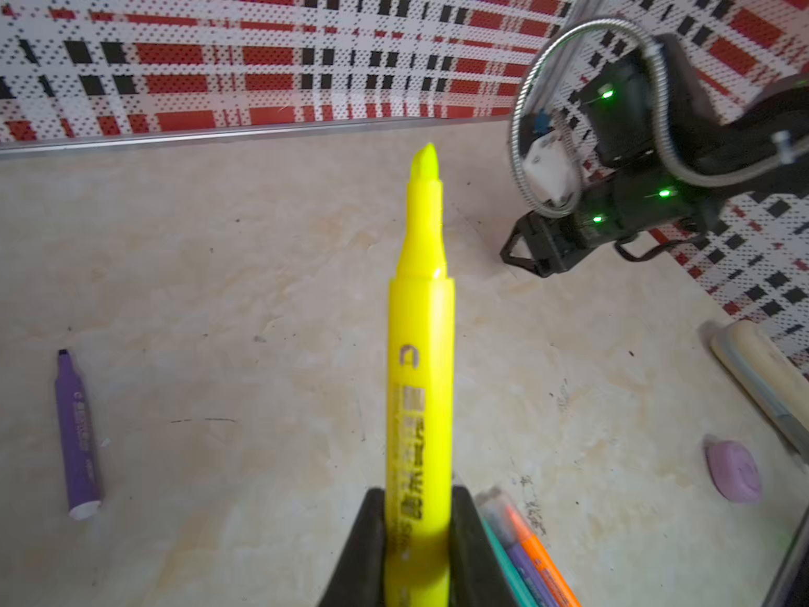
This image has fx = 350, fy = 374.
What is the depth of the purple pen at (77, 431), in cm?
24.9
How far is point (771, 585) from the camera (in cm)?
34.2
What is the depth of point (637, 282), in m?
0.54
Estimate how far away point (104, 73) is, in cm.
39.5
